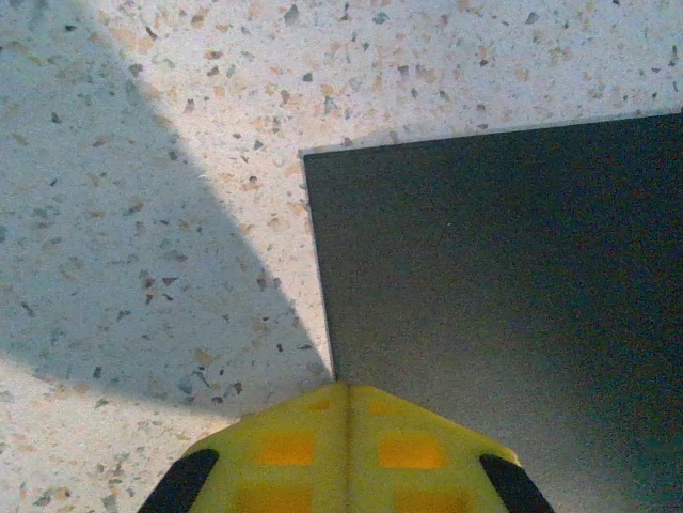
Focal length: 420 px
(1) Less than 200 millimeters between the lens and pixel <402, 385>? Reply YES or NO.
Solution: YES
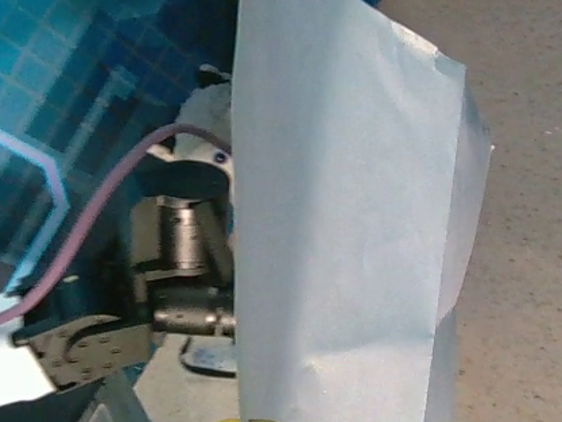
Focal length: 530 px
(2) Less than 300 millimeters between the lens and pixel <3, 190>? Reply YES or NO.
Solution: NO
